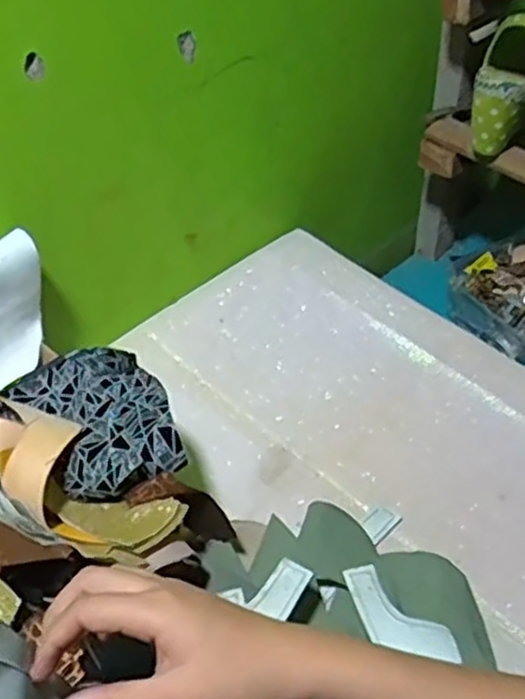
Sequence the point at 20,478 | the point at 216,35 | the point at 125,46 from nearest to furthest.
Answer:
the point at 20,478
the point at 125,46
the point at 216,35

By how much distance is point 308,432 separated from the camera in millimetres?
719

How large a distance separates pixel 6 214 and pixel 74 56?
13.8 centimetres

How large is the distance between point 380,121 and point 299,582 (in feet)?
2.077

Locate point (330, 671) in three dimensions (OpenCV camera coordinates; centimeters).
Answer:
(3.2, 15.2, 34.4)

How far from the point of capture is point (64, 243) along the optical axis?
2.308 feet

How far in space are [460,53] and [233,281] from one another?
36.9 cm

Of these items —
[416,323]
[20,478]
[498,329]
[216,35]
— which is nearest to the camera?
[20,478]

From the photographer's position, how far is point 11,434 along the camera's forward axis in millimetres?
577

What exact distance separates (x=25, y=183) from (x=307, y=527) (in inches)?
14.50

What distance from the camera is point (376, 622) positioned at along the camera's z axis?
0.568 m

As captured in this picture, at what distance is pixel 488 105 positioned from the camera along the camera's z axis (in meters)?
0.792

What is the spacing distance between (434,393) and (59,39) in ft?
1.490

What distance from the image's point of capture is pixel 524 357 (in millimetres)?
904

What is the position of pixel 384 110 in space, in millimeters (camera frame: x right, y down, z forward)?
(154, -301, 951)

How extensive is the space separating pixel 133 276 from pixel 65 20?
256 mm

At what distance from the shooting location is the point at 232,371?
2.561ft

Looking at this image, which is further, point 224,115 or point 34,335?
point 224,115

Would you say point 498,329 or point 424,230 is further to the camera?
point 424,230

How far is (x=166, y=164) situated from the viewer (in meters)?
0.744

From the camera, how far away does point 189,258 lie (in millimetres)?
837

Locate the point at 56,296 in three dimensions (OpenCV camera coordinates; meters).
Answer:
(-0.196, -0.050, 0.728)

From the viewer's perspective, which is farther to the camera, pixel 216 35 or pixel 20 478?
pixel 216 35
